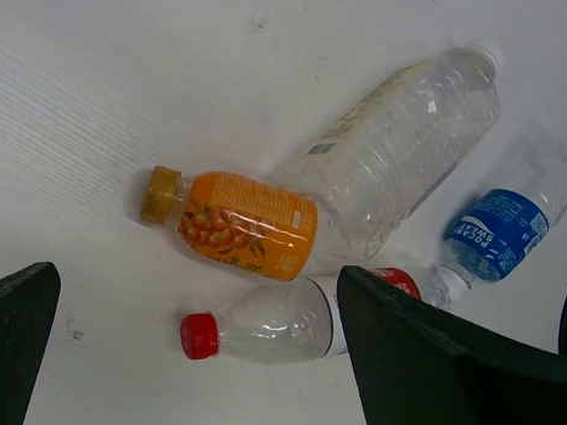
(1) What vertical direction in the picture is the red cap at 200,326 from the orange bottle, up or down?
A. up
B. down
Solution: B
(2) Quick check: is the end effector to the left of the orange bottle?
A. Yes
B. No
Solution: A
